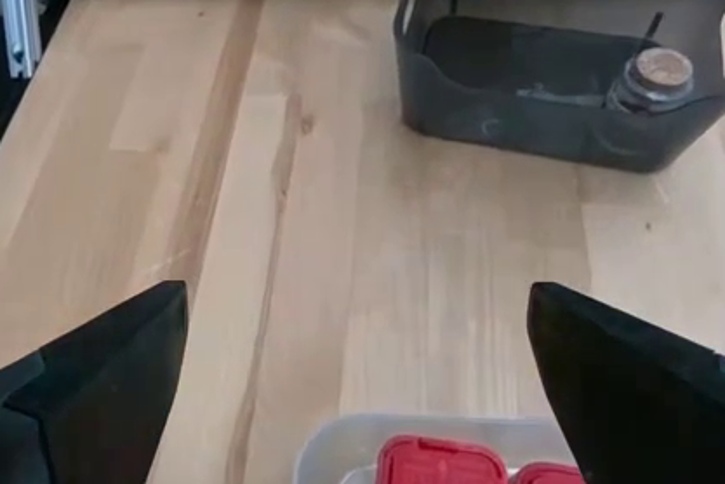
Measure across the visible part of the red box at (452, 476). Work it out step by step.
Real span ≈ 4.7 cm
Opposite edges: (378, 476), (506, 476)
Span in the image = 506 - 378 = 128 px
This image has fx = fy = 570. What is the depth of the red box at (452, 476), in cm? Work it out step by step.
Depth = focal length × real span / span in the image = 570 × 4.7 / 128 = 20.9 cm
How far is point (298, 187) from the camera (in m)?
0.383
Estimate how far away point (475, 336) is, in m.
0.317
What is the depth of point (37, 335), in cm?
34.7
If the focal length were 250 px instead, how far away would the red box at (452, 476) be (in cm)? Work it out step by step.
Depth = focal length × real span / span in the image = 250 × 4.7 / 128 = 9.2 cm
